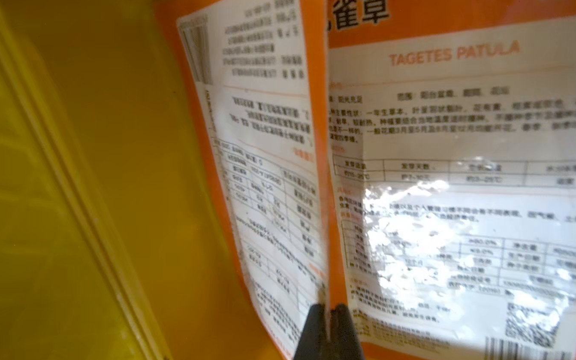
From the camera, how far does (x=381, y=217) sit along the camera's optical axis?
0.407 feet

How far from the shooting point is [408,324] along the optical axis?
0.14 metres

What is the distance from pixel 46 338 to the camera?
0.272ft

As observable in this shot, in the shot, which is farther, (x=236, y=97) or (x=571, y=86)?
(x=236, y=97)

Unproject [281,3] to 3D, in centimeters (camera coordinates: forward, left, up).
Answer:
(8.0, 0.2, 4.8)

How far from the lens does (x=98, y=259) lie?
0.295 ft

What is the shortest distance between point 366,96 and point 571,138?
0.214 feet

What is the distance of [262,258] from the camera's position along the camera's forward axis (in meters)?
0.14

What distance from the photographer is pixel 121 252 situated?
3.80 inches

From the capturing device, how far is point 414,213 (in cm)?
11.6

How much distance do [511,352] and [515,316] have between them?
19 millimetres

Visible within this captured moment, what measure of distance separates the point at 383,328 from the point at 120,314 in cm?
11.8

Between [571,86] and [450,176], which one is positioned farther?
[450,176]

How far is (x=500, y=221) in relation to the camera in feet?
0.33

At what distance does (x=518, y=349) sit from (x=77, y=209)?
169mm

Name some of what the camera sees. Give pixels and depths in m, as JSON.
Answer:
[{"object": "flat glossy seed bag", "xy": [482, 162], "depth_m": 0.094}]

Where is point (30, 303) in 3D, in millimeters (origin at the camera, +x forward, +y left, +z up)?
(79, 60, -27)

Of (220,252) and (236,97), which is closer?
(236,97)
